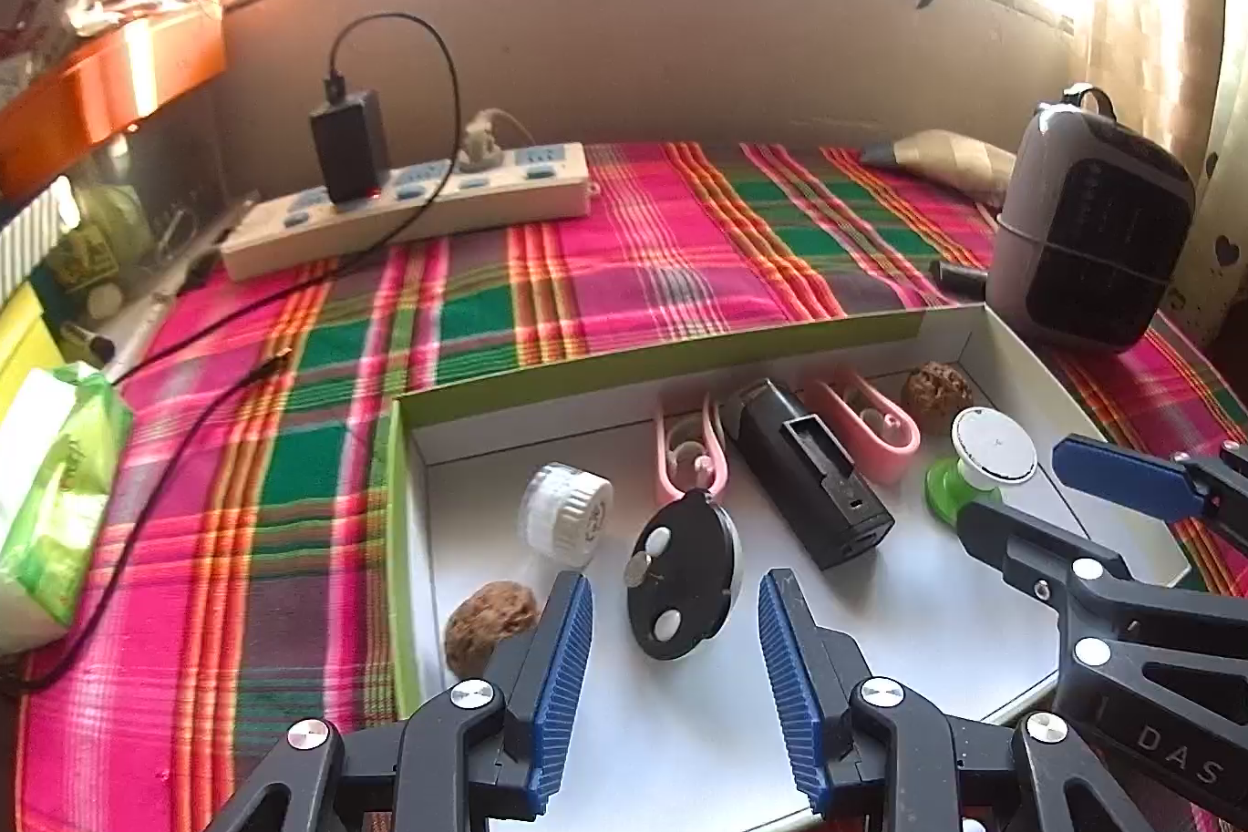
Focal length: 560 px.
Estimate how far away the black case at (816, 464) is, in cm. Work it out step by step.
Real size ~ 2.8 cm
Edges: (770, 498), (842, 446)
Apparent size = sqrt((842 - 770)**2 + (498 - 446)**2) = 89 px
Distance = focal length * real size / apparent size = 560 * 2.8 / 89 = 17.6 cm
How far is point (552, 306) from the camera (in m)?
0.25
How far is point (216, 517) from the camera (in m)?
0.17
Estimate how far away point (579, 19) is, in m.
0.38
